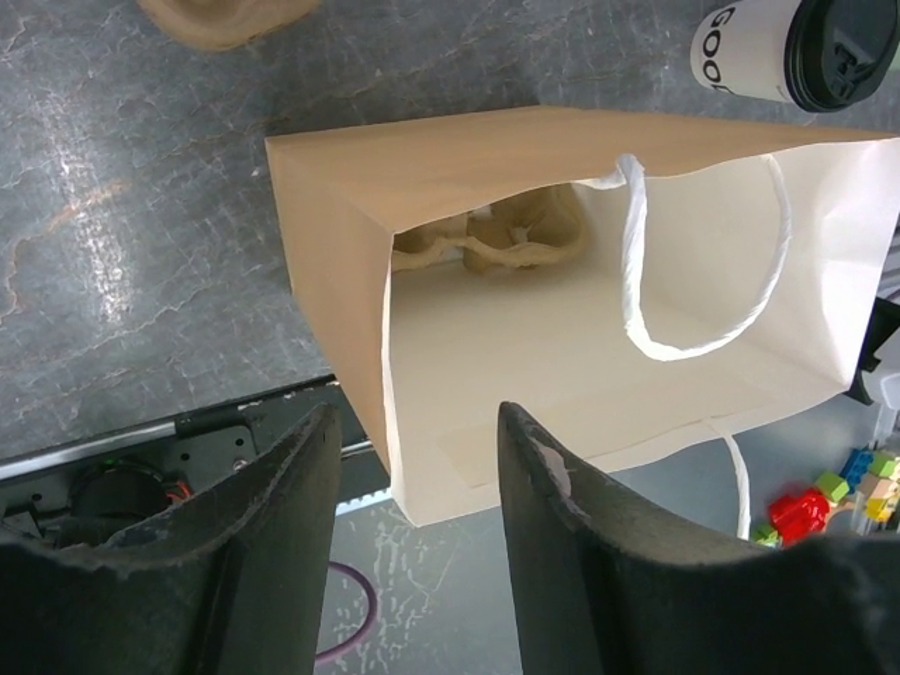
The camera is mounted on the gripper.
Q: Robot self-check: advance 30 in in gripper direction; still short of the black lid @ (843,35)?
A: no
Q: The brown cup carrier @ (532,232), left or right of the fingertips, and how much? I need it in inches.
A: 3.2 in right
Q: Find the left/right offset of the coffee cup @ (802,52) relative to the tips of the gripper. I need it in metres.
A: 0.252 m right
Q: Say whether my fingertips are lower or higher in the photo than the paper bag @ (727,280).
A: lower
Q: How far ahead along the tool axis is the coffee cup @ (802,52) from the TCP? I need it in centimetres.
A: 31.4 cm
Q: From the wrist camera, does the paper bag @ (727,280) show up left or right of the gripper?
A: right
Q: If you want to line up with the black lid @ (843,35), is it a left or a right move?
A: right
